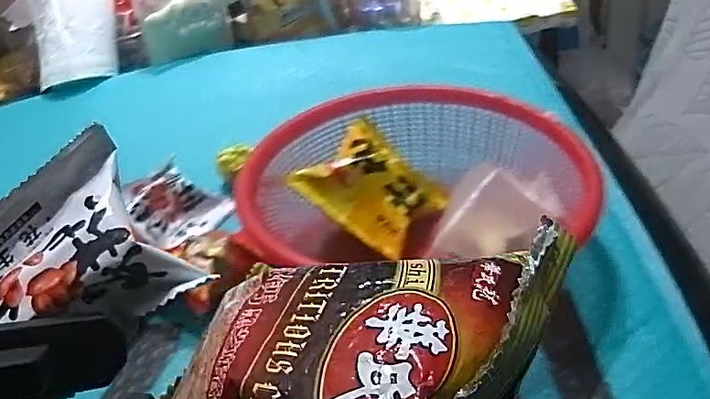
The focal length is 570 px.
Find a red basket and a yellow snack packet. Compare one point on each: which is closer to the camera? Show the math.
Red basket: at (443, 131), depth ≈ 33.2 cm
Yellow snack packet: at (367, 189), depth ≈ 29.7 cm
Depths: 29.7 < 33.2
Closer to the camera: yellow snack packet
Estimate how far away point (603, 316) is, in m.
0.242
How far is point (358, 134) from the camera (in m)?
0.315
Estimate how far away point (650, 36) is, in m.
1.570
